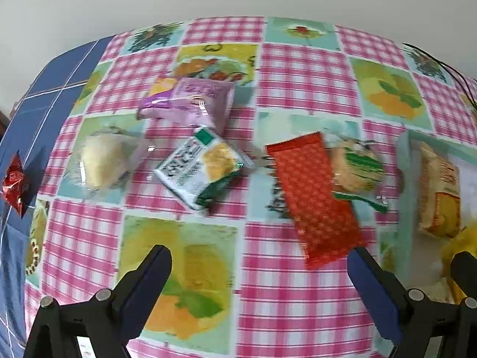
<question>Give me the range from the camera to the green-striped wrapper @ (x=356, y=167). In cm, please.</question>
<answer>18.5 cm</answer>
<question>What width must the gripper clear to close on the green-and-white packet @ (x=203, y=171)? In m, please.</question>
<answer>0.063 m</answer>
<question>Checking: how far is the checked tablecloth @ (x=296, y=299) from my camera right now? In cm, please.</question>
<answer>16.9 cm</answer>
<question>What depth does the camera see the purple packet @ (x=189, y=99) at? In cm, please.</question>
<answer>20.0 cm</answer>
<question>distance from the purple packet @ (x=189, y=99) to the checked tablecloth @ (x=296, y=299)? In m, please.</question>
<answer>0.205 m</answer>
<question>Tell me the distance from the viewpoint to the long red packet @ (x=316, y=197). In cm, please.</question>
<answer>19.1 cm</answer>
